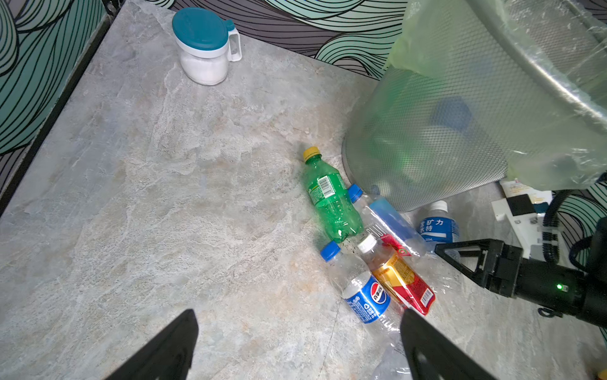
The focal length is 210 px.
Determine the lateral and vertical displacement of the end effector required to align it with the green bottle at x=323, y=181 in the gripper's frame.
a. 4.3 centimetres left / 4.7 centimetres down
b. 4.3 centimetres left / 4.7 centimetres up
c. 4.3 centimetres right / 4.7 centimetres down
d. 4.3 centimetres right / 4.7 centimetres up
c

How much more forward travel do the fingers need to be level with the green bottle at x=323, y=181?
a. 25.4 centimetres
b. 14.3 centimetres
a

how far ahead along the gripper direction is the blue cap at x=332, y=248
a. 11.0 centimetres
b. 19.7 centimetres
b

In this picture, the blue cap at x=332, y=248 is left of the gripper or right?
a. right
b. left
a

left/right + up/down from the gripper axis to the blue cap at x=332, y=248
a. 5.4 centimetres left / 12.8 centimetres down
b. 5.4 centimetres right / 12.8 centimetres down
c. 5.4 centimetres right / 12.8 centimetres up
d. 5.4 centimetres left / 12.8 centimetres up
b

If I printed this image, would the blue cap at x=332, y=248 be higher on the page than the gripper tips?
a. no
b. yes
b

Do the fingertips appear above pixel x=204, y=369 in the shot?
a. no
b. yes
b

